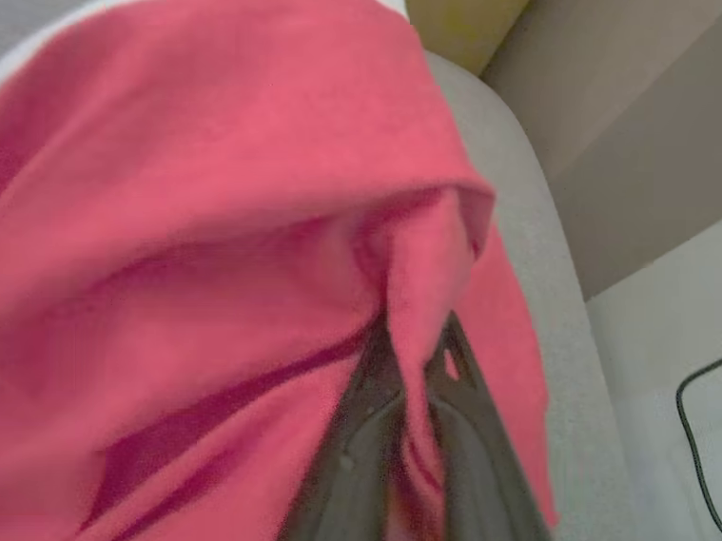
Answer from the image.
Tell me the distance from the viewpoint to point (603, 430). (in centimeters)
About 25 centimeters from the camera.
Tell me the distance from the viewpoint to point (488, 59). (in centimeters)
About 48 centimeters from the camera.
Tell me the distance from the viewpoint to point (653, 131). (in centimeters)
About 35 centimeters from the camera.
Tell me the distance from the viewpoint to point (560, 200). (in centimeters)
About 42 centimeters from the camera.
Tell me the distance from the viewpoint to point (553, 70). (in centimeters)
About 41 centimeters from the camera.
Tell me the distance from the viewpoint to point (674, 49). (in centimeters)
About 30 centimeters from the camera.
